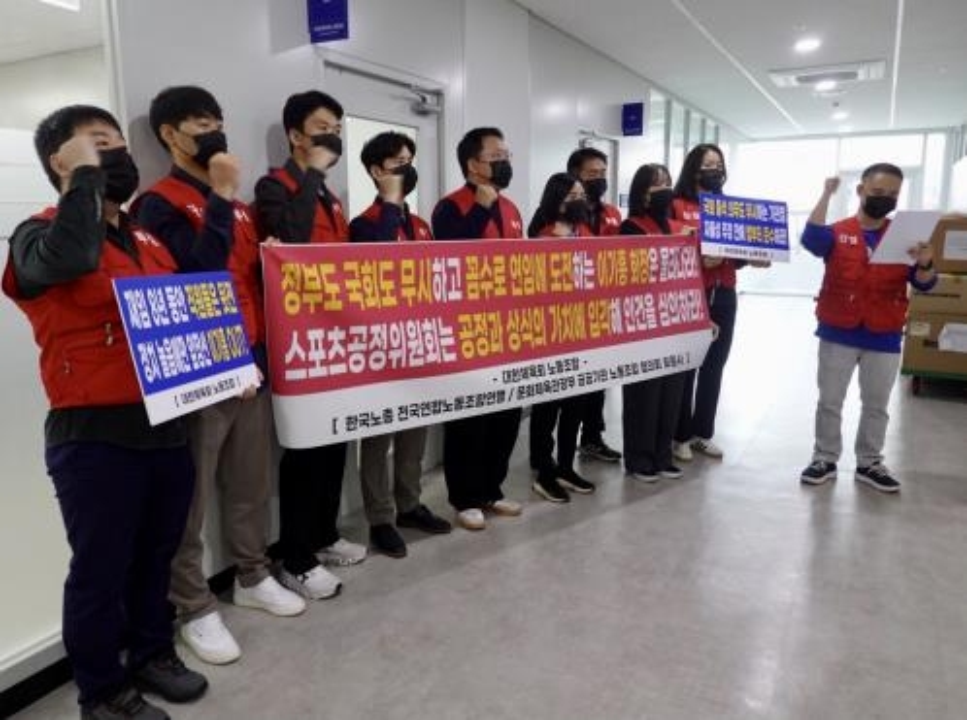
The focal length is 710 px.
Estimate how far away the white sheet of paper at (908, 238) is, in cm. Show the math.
Endpoints: (870, 261), (940, 212)
True size ≈ 35.6 cm
Apparent size = √((940 - 870)² + (261 - 212)²) = 85 px
Depth = focal length × true size / apparent size = 710 × 35.6 / 85 = 297.4 cm
